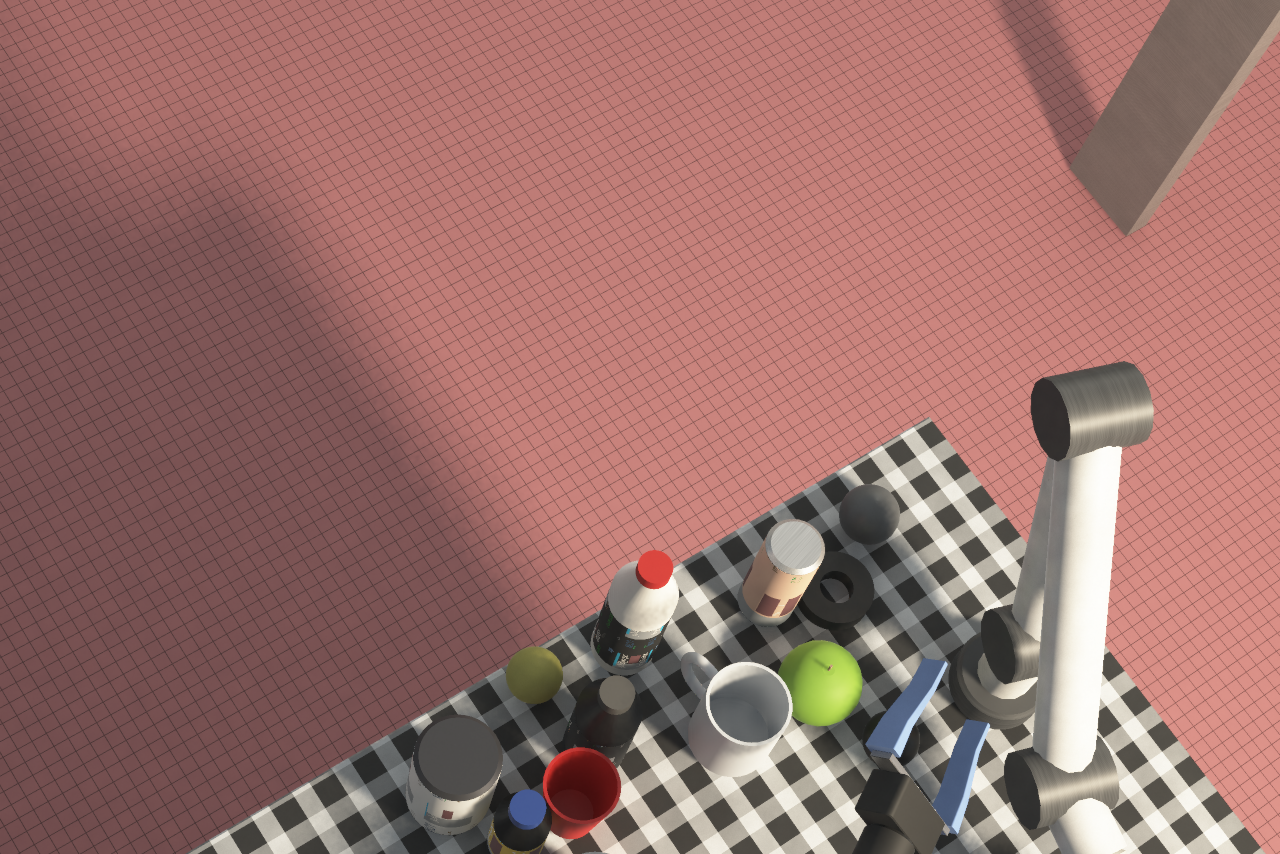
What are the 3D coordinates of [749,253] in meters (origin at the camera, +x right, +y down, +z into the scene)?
(0.161, -0.256, 3.272)

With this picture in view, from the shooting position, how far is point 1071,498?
69.04 inches

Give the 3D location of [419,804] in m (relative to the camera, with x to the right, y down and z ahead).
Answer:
(-0.185, 0.317, 1.860)

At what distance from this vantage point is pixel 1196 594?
10.293 ft

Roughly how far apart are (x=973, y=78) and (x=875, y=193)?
284 millimetres

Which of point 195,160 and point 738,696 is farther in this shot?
point 195,160

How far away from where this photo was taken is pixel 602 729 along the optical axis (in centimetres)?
185.5

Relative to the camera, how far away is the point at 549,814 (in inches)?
72.45

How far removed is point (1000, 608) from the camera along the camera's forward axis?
192.4 centimetres

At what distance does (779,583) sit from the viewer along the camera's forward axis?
1943 millimetres

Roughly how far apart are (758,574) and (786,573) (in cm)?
4.6

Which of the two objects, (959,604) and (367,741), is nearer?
(959,604)

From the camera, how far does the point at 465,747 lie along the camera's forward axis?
1.828m

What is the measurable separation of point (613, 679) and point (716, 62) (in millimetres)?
1758

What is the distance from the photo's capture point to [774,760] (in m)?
1.982

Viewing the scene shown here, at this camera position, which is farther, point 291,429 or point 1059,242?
point 1059,242

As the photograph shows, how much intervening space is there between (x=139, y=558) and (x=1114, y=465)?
156.6cm

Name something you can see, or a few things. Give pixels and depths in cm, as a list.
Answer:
- ball [534,675]: 193.0 cm
- mug [735,715]: 199.0 cm
